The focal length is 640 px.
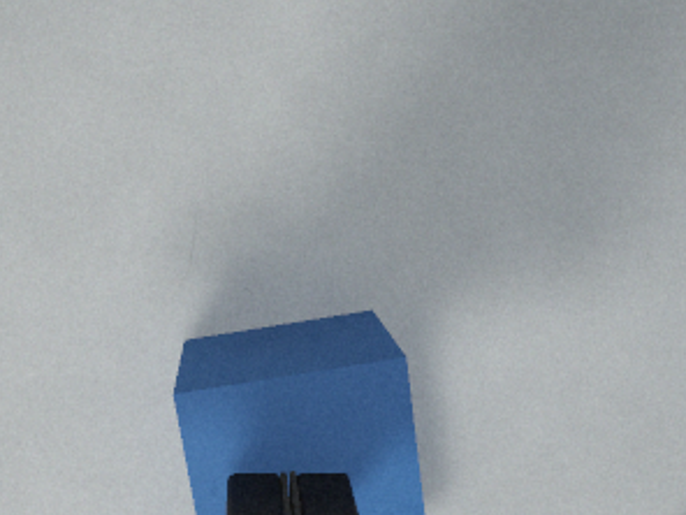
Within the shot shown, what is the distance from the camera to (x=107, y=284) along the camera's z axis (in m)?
0.183

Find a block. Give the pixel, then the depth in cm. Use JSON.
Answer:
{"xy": [307, 425], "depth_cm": 16.2}

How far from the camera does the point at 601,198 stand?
20.4 cm

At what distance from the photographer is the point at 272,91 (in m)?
0.180

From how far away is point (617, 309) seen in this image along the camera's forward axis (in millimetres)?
213

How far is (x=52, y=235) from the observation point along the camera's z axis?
0.177m
